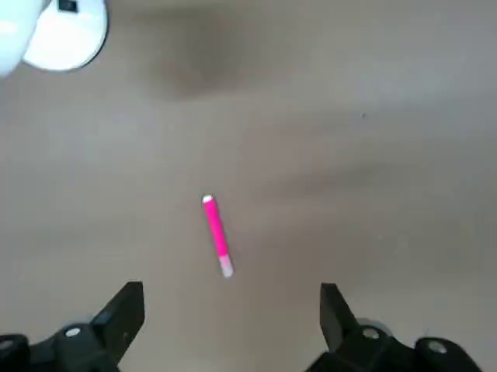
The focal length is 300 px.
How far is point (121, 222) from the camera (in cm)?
45.7
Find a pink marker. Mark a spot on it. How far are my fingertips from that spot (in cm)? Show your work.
Where the fingertips would meet: pixel (233, 287), depth: about 15.6 cm
Pink marker: pixel (210, 203), depth: about 44.7 cm
Ahead = object depth - fingertip depth = 44.7 - 15.6 = 29.1 cm
Right of the fingertips: about -5.1 cm
Down from the fingertips: about -3.1 cm
Straight-line distance = sqrt(ahead^2 + right^2 + down^2) = sqrt(29.1^2 + (-5.1)^2 + (-3.1)^2) = 29.7 cm
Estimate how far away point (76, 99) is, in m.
0.416
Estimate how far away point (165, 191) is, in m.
0.450
